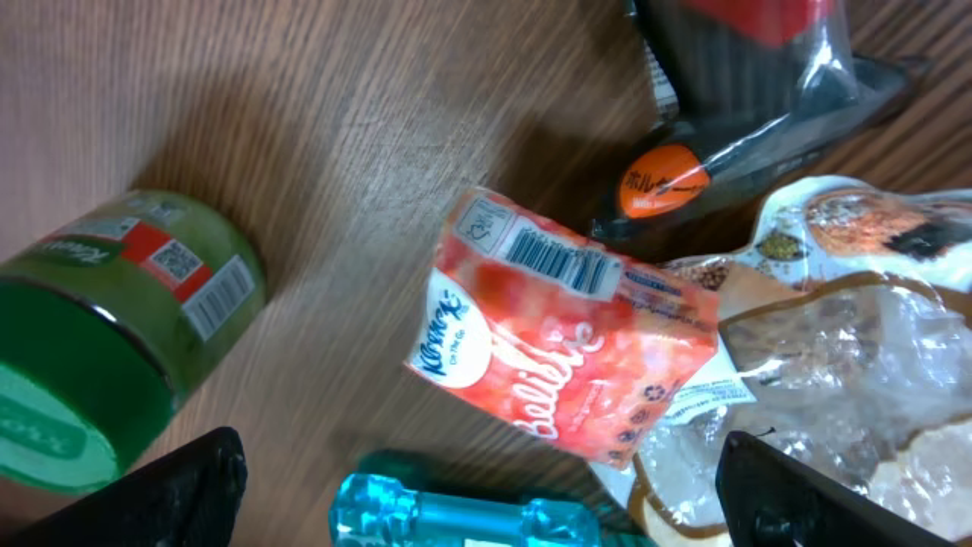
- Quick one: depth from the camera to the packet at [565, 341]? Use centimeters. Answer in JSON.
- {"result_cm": 11.7}
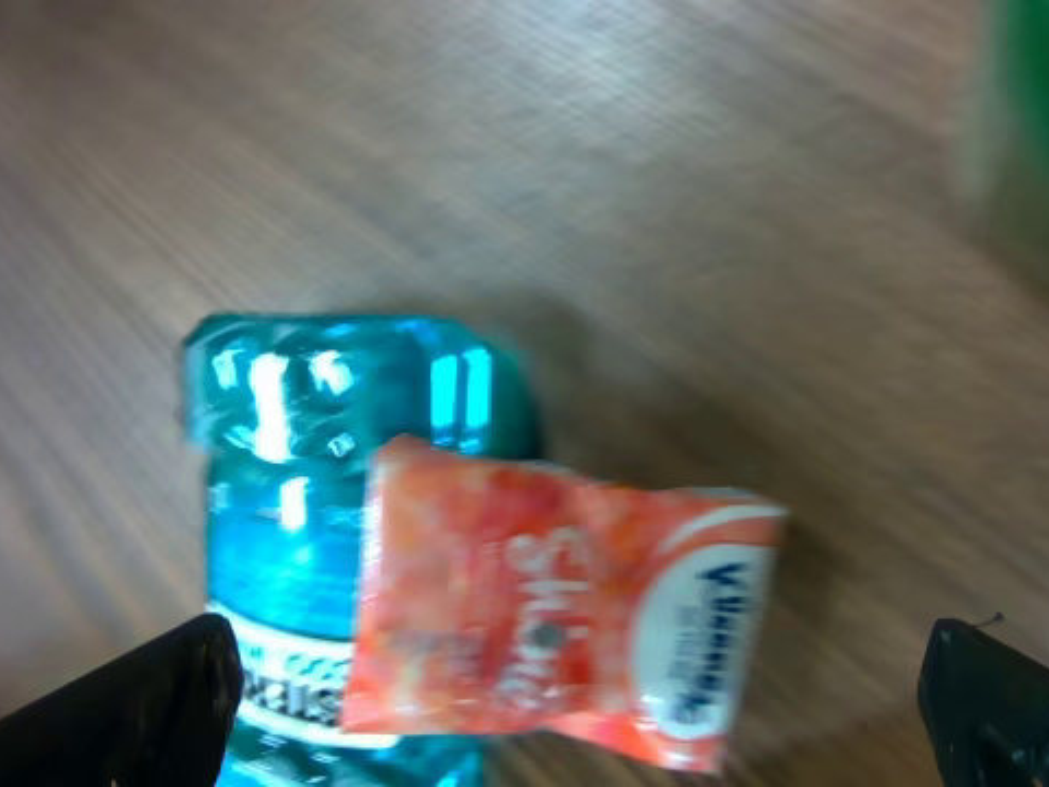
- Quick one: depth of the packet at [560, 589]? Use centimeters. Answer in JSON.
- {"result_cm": 11.9}
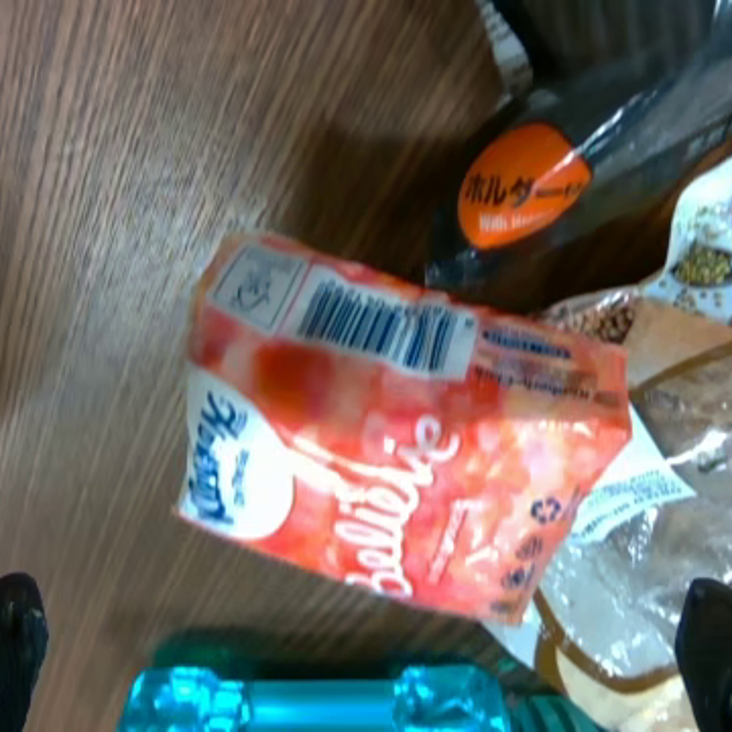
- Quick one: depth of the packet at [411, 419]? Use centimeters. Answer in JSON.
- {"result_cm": 10.0}
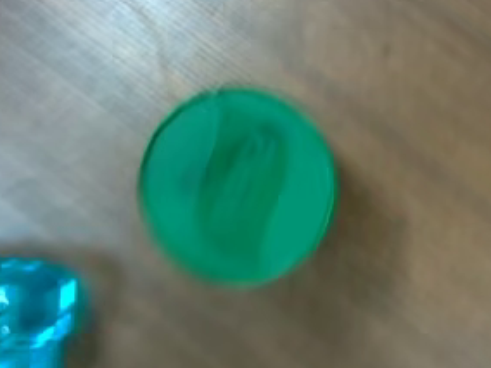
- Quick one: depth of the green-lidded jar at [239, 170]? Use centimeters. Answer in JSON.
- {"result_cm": 18.1}
